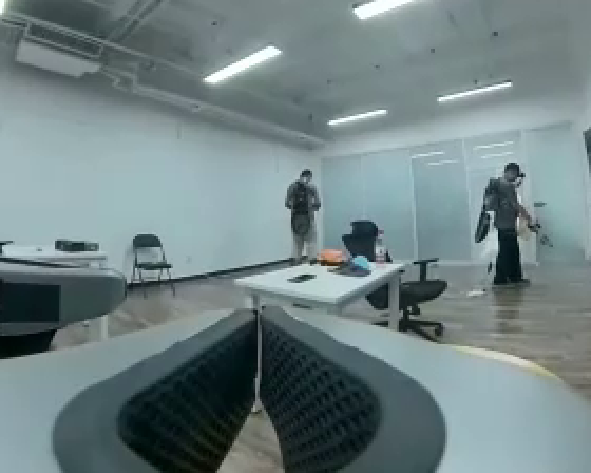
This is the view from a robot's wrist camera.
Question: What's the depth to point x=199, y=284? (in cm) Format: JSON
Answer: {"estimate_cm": 484}

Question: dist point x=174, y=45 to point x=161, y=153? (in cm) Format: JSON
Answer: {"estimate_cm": 170}

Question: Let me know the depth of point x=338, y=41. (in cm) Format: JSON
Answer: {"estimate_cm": 425}

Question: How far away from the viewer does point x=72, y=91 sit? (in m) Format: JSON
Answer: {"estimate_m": 3.29}

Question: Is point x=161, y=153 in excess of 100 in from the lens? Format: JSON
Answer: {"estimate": true}

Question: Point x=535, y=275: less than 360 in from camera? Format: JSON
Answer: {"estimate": true}

